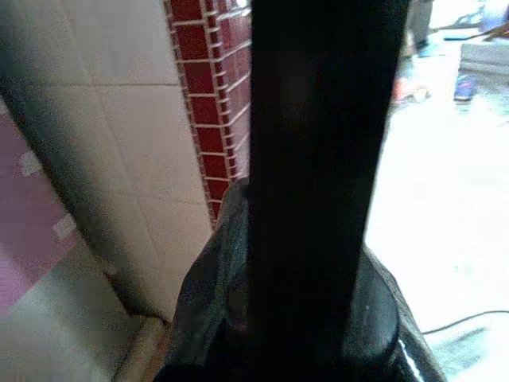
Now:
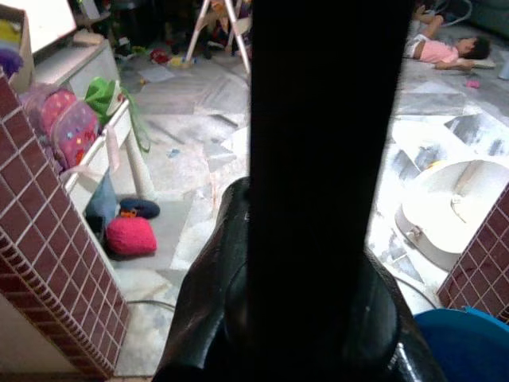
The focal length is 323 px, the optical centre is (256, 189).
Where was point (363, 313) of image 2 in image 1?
on the gripper
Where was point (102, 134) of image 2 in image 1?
hidden
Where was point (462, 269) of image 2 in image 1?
out of view
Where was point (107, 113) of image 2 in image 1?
hidden
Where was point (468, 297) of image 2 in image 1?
out of view
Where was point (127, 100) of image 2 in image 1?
hidden
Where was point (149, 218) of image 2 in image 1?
hidden
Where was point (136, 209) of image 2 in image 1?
hidden
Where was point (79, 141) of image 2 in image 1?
hidden
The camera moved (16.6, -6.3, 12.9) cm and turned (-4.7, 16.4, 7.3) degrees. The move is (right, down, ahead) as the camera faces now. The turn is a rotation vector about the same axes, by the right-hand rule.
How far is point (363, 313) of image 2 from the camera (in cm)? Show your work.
In image 1: it moves with the camera, so can't triangulate
Depth ≈ 5.6 cm
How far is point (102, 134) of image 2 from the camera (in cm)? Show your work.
In image 1: hidden, so can't triangulate
Depth ≈ 86.0 cm
